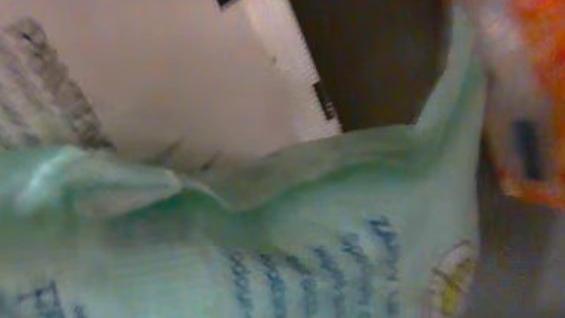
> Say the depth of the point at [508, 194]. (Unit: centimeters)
Around 10.9 cm
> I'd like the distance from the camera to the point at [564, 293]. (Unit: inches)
Around 4.6 in
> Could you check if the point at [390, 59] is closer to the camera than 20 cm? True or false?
True
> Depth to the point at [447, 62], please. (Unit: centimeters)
Around 10.3 cm
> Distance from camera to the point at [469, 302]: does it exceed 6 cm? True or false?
True
